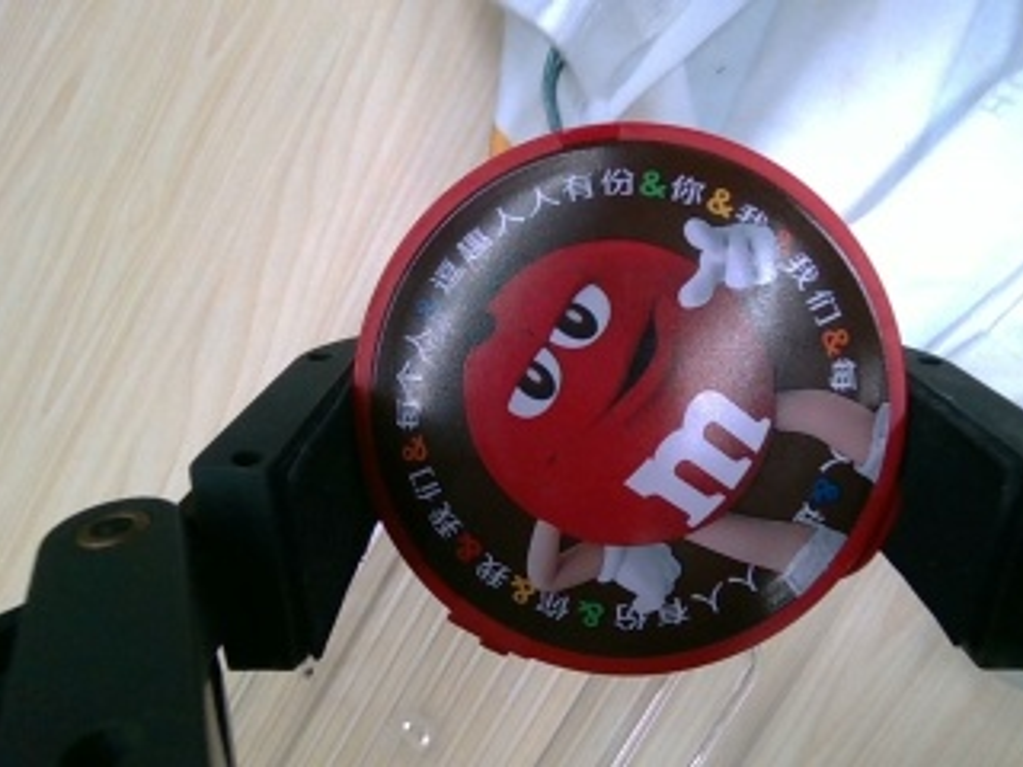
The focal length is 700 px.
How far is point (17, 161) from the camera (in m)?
0.317
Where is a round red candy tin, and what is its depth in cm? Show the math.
Location: (631, 385)
Edges: (356, 399), (903, 399)
Span in pixels = 903 − 356 = 547 px
True span ≈ 5.9 cm
Depth = focal length × true span / span in pixels = 700 × 5.9 / 547 = 7.6 cm
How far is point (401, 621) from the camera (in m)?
0.288
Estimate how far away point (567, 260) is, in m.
0.073
